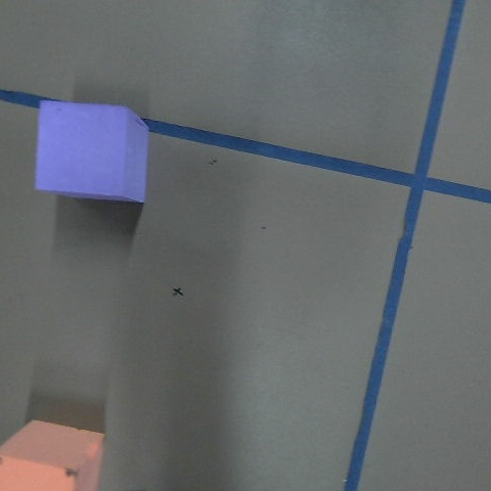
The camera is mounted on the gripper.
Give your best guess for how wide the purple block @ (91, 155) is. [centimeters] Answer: Approximately 7.9 centimeters.
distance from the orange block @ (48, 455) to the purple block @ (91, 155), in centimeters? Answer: Around 21.3 centimeters, point to point.
